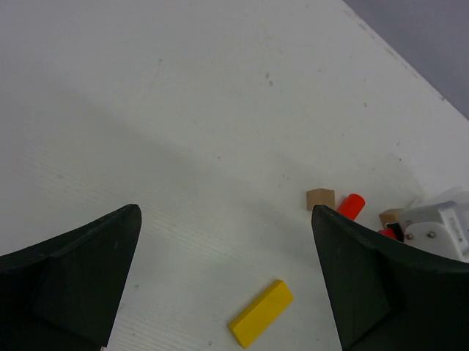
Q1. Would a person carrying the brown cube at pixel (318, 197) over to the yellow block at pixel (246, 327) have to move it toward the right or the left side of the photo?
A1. left

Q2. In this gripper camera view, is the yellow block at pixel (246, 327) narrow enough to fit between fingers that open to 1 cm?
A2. no

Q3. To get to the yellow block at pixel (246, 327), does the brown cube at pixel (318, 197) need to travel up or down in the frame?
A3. down

